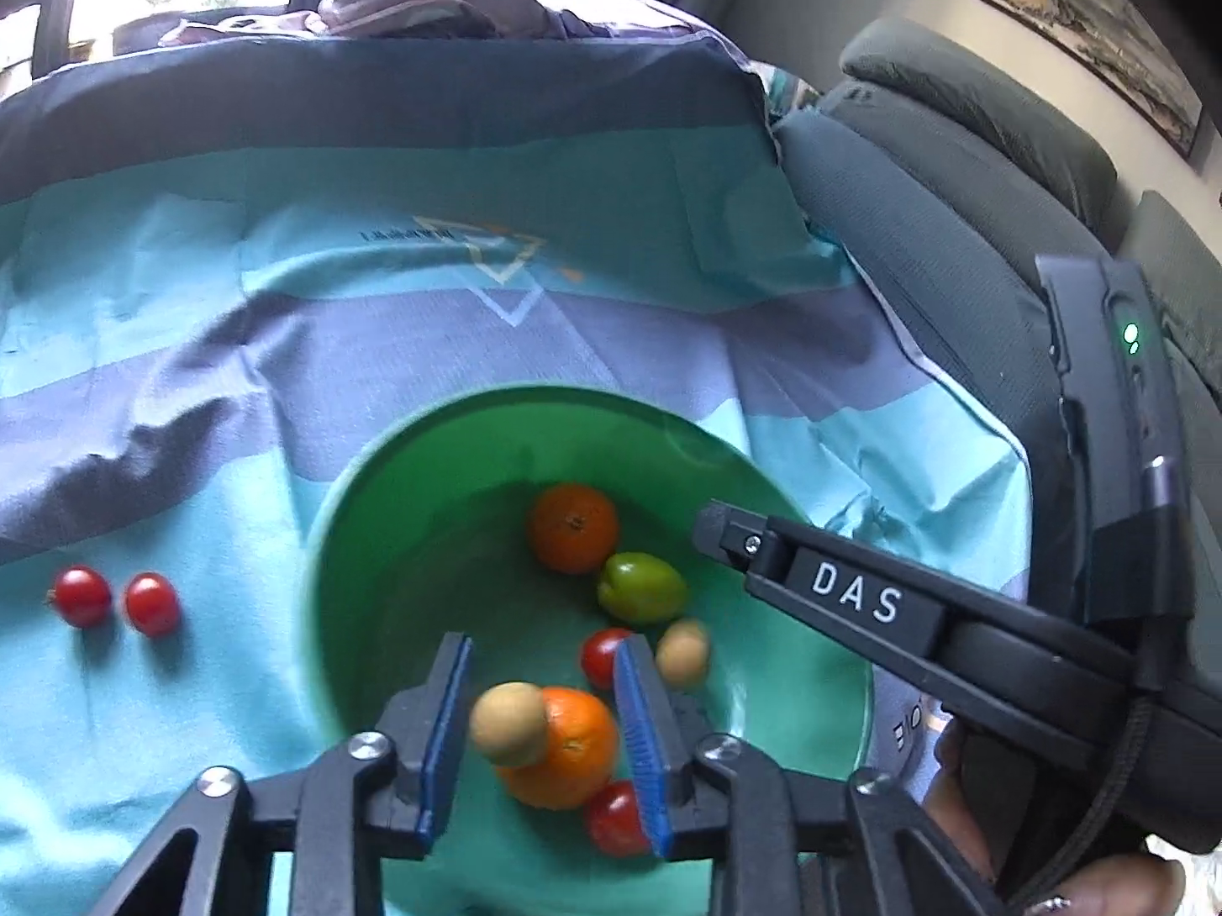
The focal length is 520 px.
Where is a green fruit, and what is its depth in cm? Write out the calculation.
Location: (640, 591)
Edge pixels: (599, 576), (684, 604)
Size in the image = sqrt((684 - 599)^2 + (604 - 576)^2) = 89 px
True size: about 4.2 cm
Distance = focal length * true size / size in the image = 520 * 4.2 / 89 = 24.5 cm
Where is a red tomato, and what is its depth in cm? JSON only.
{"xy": [613, 814], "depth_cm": 16.1}
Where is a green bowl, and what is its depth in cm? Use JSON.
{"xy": [416, 552], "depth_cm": 21.8}
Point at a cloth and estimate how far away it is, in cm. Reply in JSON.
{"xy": [160, 294], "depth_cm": 28.3}
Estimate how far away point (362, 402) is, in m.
0.280
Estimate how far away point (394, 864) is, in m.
0.096
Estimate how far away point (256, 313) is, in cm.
27.8
